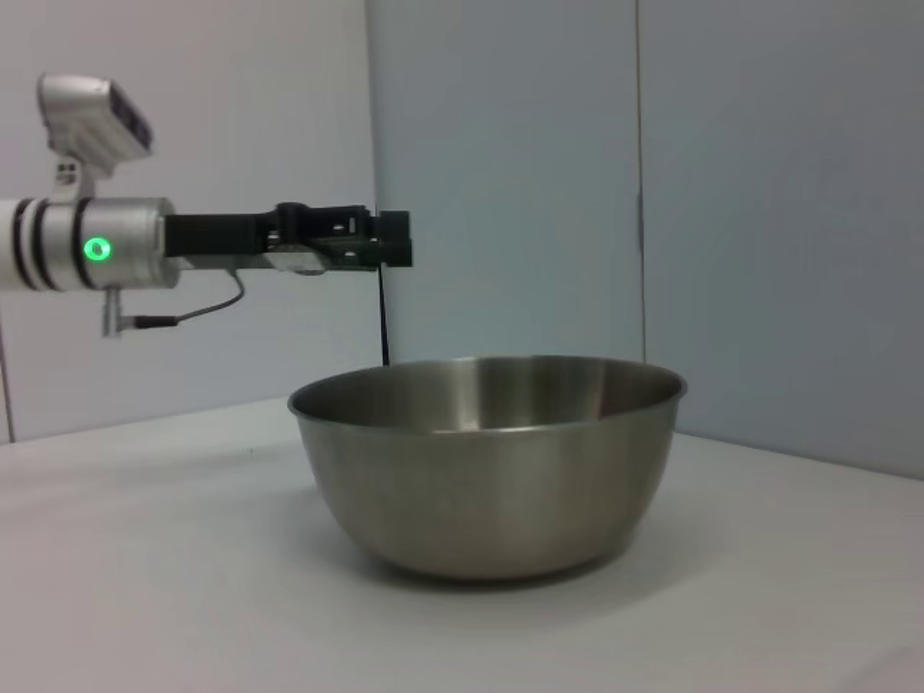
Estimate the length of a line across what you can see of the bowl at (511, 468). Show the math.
Real size ≈ 17.8 cm
Edges: (314, 474), (665, 463)
Size in pixels = √((665 - 314)² + (474 - 463)²) = 351 px
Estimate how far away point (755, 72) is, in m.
0.622
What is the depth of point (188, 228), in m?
0.530
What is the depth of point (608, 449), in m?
0.406
